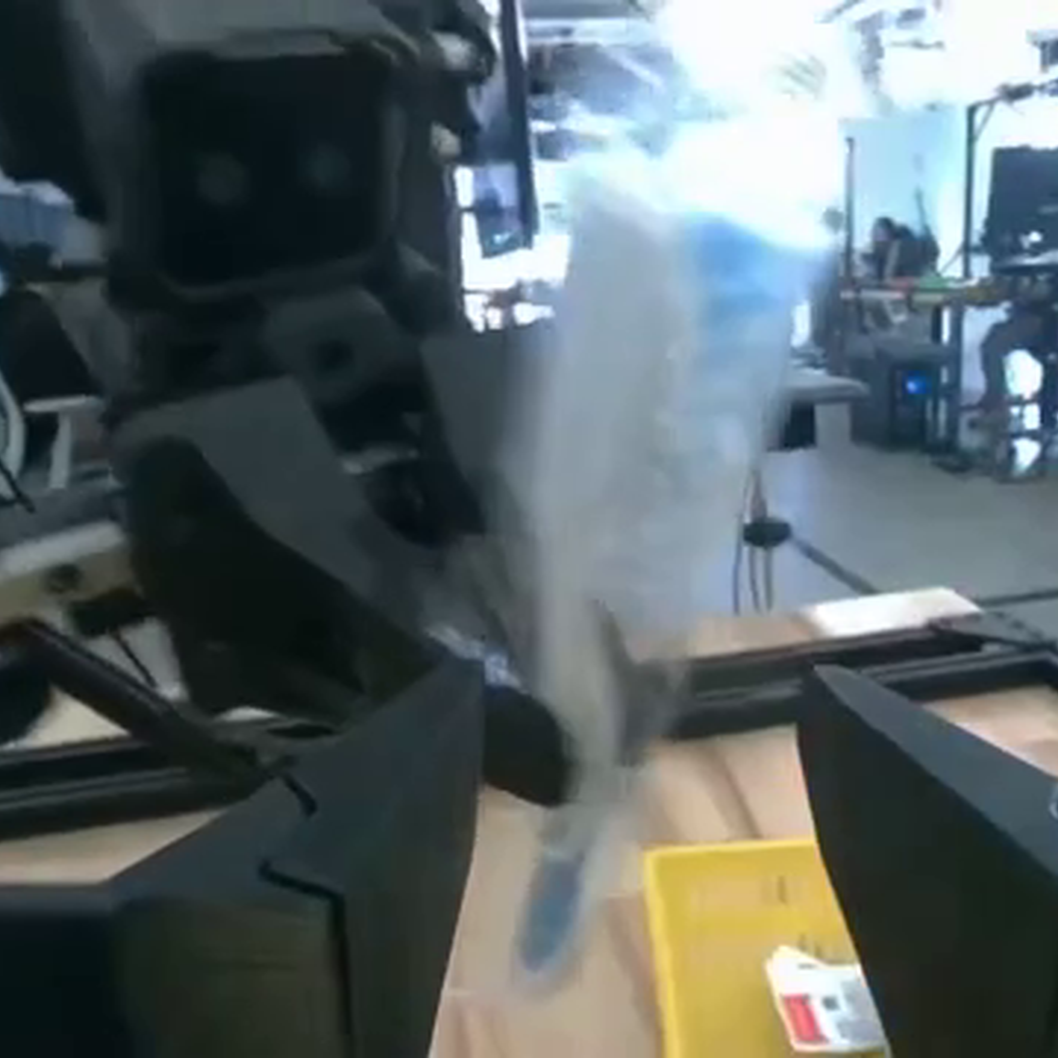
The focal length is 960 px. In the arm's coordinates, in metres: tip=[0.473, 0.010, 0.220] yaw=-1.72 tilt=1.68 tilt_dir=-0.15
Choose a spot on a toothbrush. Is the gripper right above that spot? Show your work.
Toothbrush: pixel (556, 889)
Spot straight below the gripper: (663, 698)
Offset right in the image ≈ -0.014 m
Offset up in the image ≈ 0.013 m (measured parallel to the ground, though from here the point appears below the landing spot)
Image right, in the arm's axes = (cos(yaw), sin(yaw)) = (cos(-1.72), sin(-1.72)) = (-0.149, -0.989)
Image up, in the arm's axes = (-sin(yaw), cos(yaw)) = (0.989, -0.149)
Move = offset right × image right + offset up × image up = -0.014 × (-0.149, -0.989) + 0.013 × (0.989, -0.149) = (0.015, 0.012) m
Goal = tip + move = (0.473, 0.010) + (0.015, 0.012) = (0.488, 0.022) m
Distance to move = √(0.015² + 0.012²) = 0.019 m
Lined up (within 0.02 m)? 0.019 < 0.02, so yes
